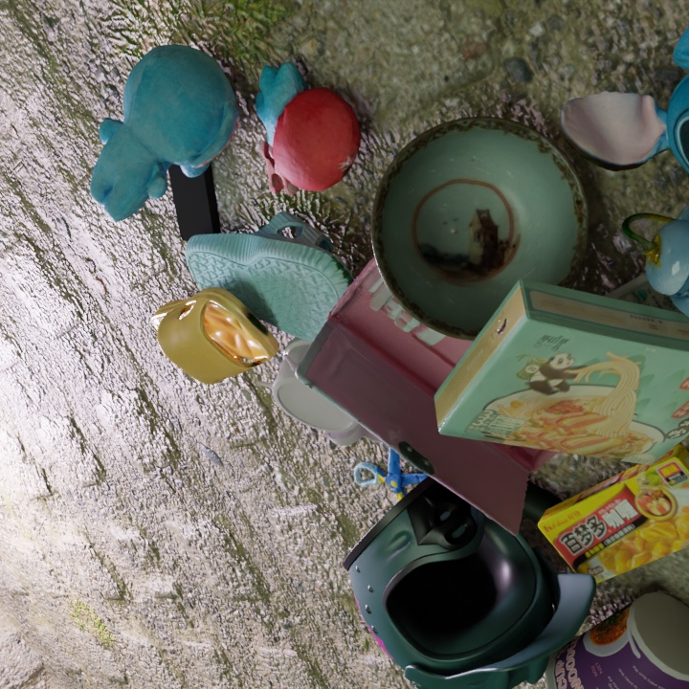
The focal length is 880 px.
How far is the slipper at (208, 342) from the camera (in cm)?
96.9
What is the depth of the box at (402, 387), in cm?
72.1
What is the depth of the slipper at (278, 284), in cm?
88.4
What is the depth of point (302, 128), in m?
0.740
